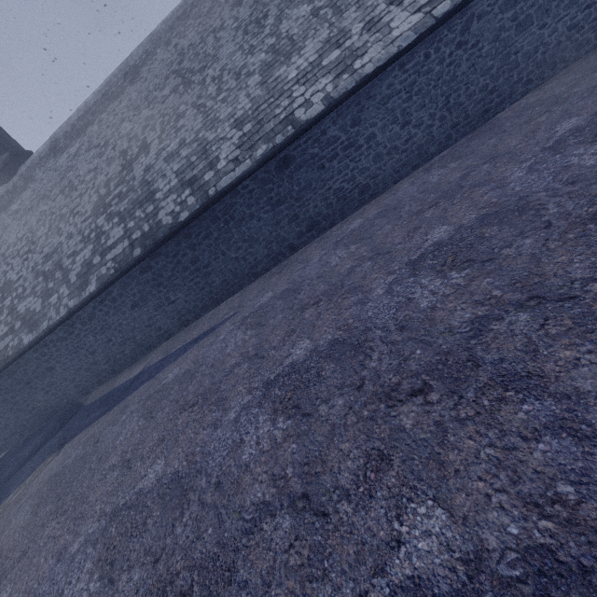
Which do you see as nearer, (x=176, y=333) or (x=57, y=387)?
(x=176, y=333)

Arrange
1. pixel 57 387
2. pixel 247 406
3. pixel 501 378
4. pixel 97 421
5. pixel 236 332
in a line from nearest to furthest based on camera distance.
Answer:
1. pixel 501 378
2. pixel 247 406
3. pixel 236 332
4. pixel 97 421
5. pixel 57 387

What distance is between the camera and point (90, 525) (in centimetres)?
516

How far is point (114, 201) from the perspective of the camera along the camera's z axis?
10.7 metres

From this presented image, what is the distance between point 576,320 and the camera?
2.88 metres

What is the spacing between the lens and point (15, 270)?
12.4 meters

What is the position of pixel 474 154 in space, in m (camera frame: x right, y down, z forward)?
(4.28, -3.51, 7.27)

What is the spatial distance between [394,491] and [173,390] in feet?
20.1

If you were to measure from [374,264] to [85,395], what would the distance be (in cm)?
1287

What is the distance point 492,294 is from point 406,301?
46.3 inches

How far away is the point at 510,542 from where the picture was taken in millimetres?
2035

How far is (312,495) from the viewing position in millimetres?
3146

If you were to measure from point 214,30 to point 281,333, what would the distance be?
11.5m

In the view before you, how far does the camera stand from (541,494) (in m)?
2.12

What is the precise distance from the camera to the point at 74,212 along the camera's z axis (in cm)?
1171

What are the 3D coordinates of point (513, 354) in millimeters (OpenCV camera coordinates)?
(2157, 566, 2994)

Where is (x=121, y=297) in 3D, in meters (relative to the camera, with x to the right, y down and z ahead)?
(-6.12, -0.05, 10.34)

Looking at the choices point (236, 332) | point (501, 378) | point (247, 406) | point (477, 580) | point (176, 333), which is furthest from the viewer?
point (176, 333)

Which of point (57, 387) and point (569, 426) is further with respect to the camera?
point (57, 387)

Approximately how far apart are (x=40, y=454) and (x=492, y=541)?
43.3ft

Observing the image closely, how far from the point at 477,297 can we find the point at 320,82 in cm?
754

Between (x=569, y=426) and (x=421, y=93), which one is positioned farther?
(x=421, y=93)

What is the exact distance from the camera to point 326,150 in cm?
856
